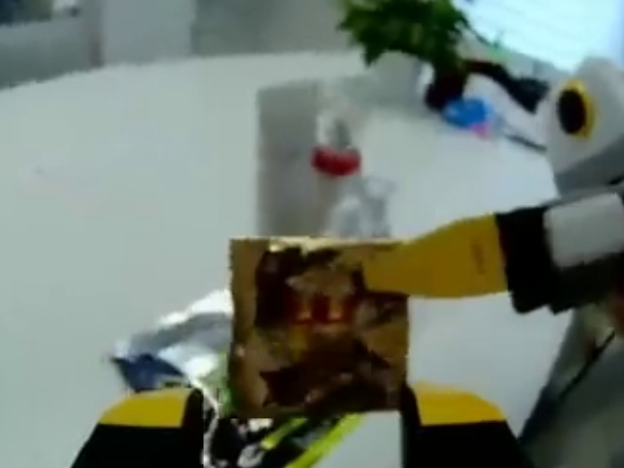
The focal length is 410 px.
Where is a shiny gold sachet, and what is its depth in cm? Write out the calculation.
Pixel: (318, 339)
Opposite edges: (233, 327), (408, 327)
Size in the image = 408 - 233 = 175 px
Physical size ≈ 6.1 cm
Depth = focal length · physical size / size in the image = 410 · 6.1 / 175 = 14.3 cm
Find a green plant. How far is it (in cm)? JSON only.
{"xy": [411, 16], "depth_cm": 87.3}
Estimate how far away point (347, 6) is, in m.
0.962
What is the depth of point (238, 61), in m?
1.181
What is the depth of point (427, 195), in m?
0.556
